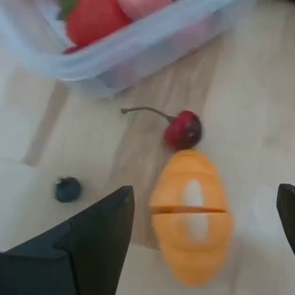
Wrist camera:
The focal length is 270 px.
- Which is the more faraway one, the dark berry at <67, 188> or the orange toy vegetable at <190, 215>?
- The dark berry
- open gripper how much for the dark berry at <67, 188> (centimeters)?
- 1.5 cm
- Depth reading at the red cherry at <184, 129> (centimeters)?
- 16.2 cm
